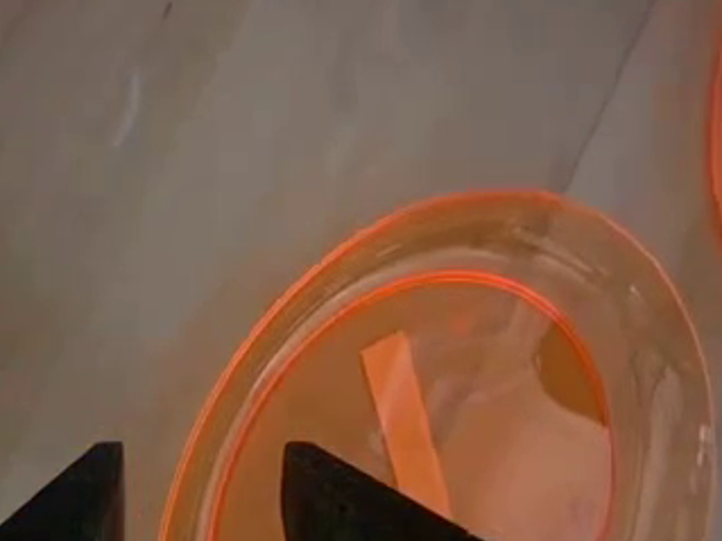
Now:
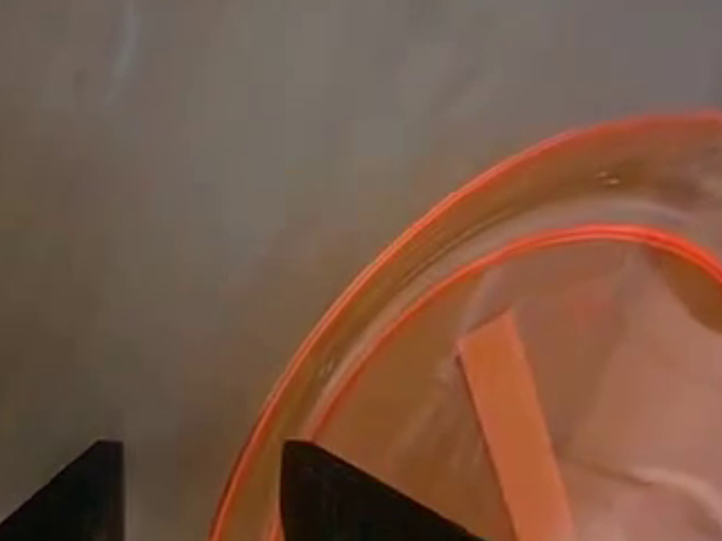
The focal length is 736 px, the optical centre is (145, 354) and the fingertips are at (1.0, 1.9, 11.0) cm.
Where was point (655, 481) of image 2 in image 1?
[513, 484]
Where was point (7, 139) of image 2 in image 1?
[37, 173]
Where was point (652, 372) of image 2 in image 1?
[505, 386]
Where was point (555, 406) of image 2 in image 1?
[434, 410]
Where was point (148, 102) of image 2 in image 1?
[142, 153]
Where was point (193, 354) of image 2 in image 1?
[160, 351]
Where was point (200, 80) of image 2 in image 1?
[181, 140]
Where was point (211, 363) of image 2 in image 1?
[173, 360]
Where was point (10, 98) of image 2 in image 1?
[42, 143]
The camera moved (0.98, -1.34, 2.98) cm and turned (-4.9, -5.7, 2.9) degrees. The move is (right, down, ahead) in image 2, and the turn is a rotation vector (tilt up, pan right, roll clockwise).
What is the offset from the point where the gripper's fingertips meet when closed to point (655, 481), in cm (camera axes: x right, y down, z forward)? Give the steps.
Match in image 1: (513, 484)
Lens distortion: small
Corrected for the turn = (513, 484) rotated by (4.9, 5.7, -2.9) degrees = (610, 404)
Parallax in y = 404 - 481 = -77 px
Pixels from centre = 404 - 354 = 50 px
Depth = (focal length * move down - pixels from centre * move ahead) / parallax = (736 * (-1.34) - 50 * 2.98) / (-77) = (-986.24 - 149) / (-77) = -1135.24 / (-77) = 14.7 cm
Right of the camera ~ 10.3 cm
Down from the camera ~ 2.6 cm
From the fingertips = (right, down, depth) - fingertips = (10.3, 2.6, 14.7) - (1.0, 1.9, 11.0) = (9.3, 0.7, 3.7) cm
Between the fingers? no
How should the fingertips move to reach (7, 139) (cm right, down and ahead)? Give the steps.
Match in image 1: (37, 173)
Lens distortion: small
Corrected for the turn = (37, 173) rotated by (4.9, 5.7, -2.9) degrees = (99, 111)
Parallax in x = 99 - 7 = 92 px
Pixels from centre = 99 - 145 = -46 px
Depth = (focal length * move right - pixels from centre * move ahead) / parallax = (736 * 0.98 - (-46) * 2.98) / 92 = (721.28 - (-137.08)) / 92 = 858.36 / 92 = 9.3 cm
Right of the camera = (x - centre x) * depth / focal length = (7 - 145) * 9.3 / 736 = -1.7 cm
Down from the camera = (y - centre y) * depth / focal length = (139 - 354) * 9.3 / 736 = -2.7 cm
From the fingertips = (right, down, depth) - fingertips = (-1.7, -2.7, 9.3) - (1.0, 1.9, 11.0) = (-2.7, -4.6, -1.7) cm
Between the fingers? no
